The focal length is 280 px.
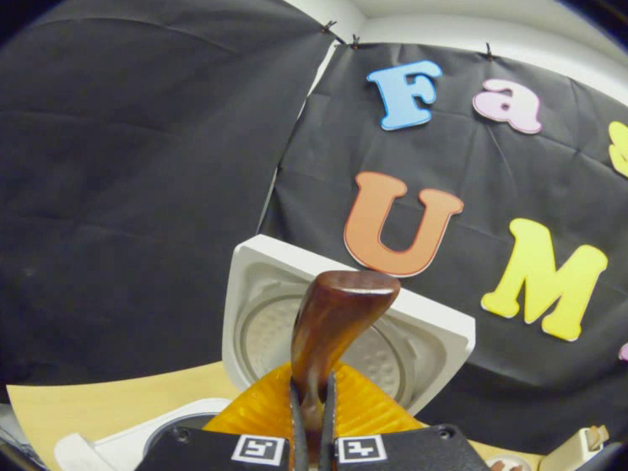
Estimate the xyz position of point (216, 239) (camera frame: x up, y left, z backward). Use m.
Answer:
(-0.010, 0.307, -0.819)

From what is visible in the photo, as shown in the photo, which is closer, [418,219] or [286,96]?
[418,219]

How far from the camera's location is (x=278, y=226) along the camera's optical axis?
82.1 cm

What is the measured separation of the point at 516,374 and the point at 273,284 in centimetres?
73.3

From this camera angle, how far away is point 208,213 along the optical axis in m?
0.819

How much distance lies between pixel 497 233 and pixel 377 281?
0.707m

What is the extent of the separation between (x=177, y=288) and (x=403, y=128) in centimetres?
95.5

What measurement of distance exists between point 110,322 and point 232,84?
1116mm

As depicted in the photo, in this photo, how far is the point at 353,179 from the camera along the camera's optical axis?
781 millimetres

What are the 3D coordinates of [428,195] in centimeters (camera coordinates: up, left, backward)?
(13.1, -31.9, -70.7)

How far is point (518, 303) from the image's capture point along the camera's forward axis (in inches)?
21.60

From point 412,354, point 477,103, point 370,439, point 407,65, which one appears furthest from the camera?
point 407,65

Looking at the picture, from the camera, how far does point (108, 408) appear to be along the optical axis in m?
0.267

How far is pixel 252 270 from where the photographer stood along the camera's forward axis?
0.721ft

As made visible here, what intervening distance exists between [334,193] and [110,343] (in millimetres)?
1074

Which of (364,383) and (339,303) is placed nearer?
(339,303)

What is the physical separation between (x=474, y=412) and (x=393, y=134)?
97.0cm

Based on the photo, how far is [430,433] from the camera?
0.057 metres

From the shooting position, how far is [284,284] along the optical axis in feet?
0.697

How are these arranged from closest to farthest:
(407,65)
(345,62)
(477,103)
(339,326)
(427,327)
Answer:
(339,326)
(427,327)
(477,103)
(407,65)
(345,62)

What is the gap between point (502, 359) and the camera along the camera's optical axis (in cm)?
51.9

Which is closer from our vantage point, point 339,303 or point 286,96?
point 339,303

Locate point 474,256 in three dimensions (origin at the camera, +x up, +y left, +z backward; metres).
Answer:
(-0.054, -0.430, -0.634)
